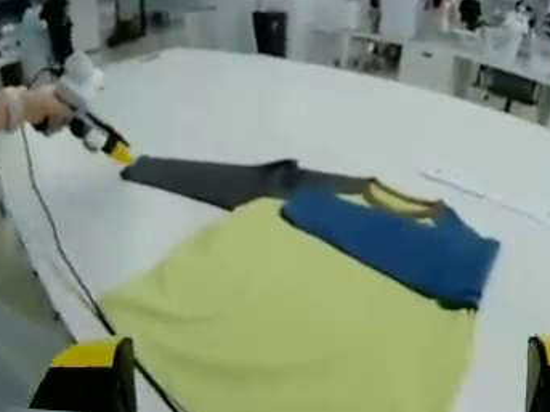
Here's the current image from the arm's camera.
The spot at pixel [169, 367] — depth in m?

Relative to the camera, the spot at pixel [169, 367] sits at a depth of 0.293 m.

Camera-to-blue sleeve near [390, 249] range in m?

The distance from the camera to the blue sleeve near [390, 249] is 0.414 m.

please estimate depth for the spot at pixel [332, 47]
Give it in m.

Measured from the camera, the spot at pixel [332, 47] is 2.993 m away.

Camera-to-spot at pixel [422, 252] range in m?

In this image, the depth of the spot at pixel [422, 252] is roughly 0.403 m.

